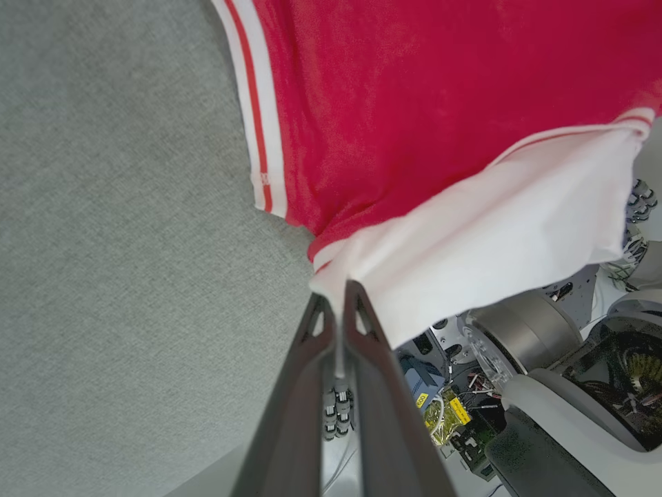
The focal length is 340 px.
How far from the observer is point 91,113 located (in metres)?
0.143

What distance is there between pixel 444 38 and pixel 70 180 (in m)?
0.182

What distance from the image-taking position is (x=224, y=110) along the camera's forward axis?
15.1cm

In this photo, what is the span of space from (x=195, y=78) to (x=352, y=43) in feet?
0.229

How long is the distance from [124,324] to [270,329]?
80 millimetres

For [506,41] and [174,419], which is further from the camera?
[174,419]

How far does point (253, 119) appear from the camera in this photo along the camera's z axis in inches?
6.04

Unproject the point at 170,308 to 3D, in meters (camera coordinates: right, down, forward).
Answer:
(-0.088, 0.033, 0.187)

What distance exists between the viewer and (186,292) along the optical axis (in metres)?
0.185

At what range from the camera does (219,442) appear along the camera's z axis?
23.2 cm

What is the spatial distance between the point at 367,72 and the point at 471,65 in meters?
0.049

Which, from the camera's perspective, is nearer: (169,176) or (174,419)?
(169,176)

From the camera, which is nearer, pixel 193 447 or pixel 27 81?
pixel 27 81

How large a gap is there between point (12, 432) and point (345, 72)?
0.283m

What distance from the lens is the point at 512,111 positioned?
0.160 m

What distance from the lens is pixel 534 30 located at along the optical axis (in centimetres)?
15.0

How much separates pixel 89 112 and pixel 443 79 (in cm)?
15.9

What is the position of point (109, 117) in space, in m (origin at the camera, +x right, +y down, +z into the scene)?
(-0.097, -0.057, 0.145)

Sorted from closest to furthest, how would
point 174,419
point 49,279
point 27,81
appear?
point 27,81
point 49,279
point 174,419

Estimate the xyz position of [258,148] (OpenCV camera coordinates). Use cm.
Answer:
(-3.4, -4.7, 15.9)

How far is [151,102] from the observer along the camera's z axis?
5.71 inches

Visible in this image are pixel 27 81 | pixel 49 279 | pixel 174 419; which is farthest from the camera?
pixel 174 419

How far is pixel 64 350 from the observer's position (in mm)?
185
